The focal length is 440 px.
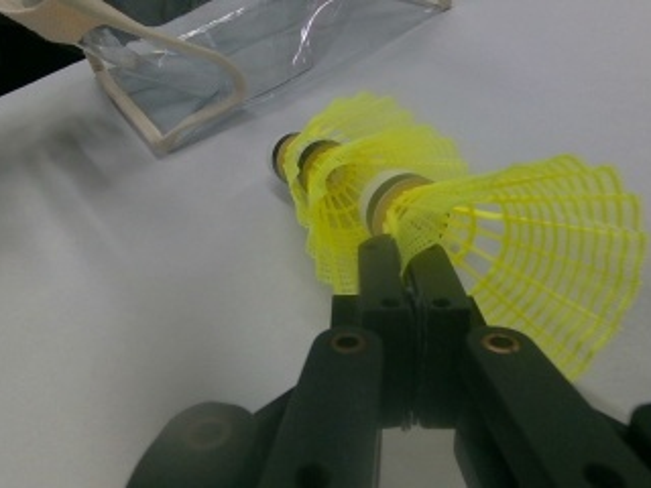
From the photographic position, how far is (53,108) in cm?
39.9

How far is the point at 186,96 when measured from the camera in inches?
13.27

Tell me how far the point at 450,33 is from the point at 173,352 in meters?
0.271

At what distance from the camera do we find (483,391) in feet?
0.200

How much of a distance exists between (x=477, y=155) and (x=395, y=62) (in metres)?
0.121

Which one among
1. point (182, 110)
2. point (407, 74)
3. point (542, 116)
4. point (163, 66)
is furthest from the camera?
point (163, 66)

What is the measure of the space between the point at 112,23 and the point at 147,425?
180 mm

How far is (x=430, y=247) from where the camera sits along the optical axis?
4.18 inches

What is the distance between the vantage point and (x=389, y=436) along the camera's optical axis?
132 millimetres

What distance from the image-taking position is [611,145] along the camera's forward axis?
189mm

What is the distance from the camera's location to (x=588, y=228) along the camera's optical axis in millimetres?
128

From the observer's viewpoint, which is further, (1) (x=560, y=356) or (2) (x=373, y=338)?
(1) (x=560, y=356)

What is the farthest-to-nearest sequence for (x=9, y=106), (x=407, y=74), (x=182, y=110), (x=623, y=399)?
(x=9, y=106)
(x=182, y=110)
(x=407, y=74)
(x=623, y=399)

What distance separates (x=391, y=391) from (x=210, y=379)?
4.30 inches

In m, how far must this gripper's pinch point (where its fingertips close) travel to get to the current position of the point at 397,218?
0.014

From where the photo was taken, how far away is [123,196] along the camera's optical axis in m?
0.272

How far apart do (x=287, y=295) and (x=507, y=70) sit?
7.41 inches

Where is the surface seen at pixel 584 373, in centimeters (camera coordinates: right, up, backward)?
(7.6, -3.8, -12.4)

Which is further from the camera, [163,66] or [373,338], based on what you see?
[163,66]

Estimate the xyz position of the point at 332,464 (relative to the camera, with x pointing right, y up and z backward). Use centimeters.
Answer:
(0.1, -2.4, -4.7)

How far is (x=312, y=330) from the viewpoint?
16.8 cm

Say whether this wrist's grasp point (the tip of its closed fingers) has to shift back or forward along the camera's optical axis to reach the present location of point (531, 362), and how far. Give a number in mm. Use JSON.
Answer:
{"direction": "back", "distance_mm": 49}

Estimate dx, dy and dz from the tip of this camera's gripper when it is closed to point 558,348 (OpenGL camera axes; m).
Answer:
(0.051, -0.024, -0.012)

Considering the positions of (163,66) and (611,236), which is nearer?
(611,236)

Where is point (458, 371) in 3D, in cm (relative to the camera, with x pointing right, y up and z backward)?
(2.3, -2.2, -7.5)

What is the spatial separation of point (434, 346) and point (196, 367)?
0.123m

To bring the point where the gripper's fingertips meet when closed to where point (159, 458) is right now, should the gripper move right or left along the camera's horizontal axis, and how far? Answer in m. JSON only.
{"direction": "left", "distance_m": 0.036}
